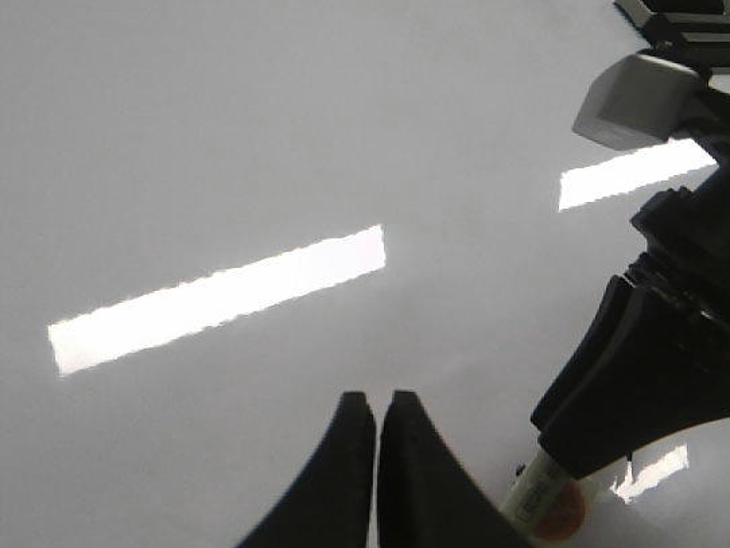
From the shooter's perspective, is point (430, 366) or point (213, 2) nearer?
point (430, 366)

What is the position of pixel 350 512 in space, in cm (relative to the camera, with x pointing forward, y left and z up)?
(7.8, 0.2, -2.7)

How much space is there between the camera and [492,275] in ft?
1.284

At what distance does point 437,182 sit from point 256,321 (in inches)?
6.37

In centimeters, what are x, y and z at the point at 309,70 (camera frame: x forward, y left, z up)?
(45.9, 3.9, 14.2)

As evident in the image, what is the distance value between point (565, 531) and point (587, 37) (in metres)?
0.465

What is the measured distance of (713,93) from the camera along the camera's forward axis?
210mm

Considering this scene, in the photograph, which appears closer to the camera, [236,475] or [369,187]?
[236,475]

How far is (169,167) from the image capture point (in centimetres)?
37.5

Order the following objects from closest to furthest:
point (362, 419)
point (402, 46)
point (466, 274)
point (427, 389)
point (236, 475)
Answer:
point (362, 419)
point (236, 475)
point (427, 389)
point (466, 274)
point (402, 46)

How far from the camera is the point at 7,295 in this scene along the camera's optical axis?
305 mm

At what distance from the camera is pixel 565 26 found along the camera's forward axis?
0.584m

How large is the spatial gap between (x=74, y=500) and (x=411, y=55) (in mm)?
377

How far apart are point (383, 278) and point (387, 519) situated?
0.274 meters

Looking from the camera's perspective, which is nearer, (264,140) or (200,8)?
(264,140)

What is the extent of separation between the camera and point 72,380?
0.289m

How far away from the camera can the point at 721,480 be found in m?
0.363

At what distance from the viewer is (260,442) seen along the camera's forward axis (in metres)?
0.297

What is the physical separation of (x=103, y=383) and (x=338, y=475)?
23.4 cm

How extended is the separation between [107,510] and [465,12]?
46.5 centimetres

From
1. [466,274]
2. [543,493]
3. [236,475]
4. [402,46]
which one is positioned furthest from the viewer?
[402,46]

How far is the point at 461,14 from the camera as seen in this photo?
552 mm

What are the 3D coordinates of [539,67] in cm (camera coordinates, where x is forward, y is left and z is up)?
(53.5, -14.2, 16.8)
